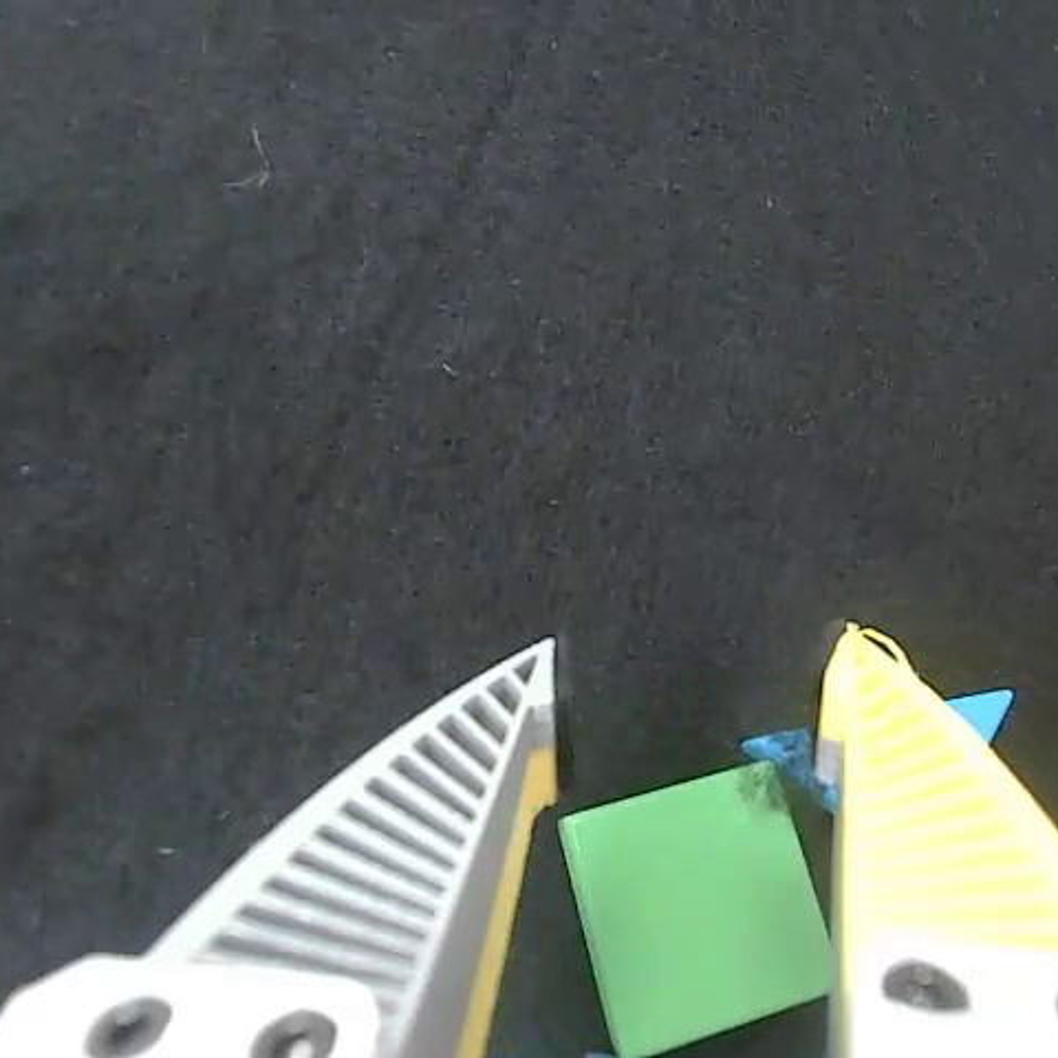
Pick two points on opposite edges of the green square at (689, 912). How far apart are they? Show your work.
Physical size ≈ 3.5 cm
Endpoints: (590, 941), (810, 878)
Size in the image = √((810 - 590)² + (941 - 878)²) = 229 px
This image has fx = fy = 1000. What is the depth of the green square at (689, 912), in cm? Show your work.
Depth = focal length · physical size / size in the image = 1000 · 3.5 / 229 = 15.3 cm
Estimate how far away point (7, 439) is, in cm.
16.7
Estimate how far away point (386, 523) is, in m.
0.17
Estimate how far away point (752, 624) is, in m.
0.18
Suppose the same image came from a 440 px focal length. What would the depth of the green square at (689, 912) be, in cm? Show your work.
Depth = focal length · physical size / size in the image = 440 · 3.5 / 229 = 6.7 cm
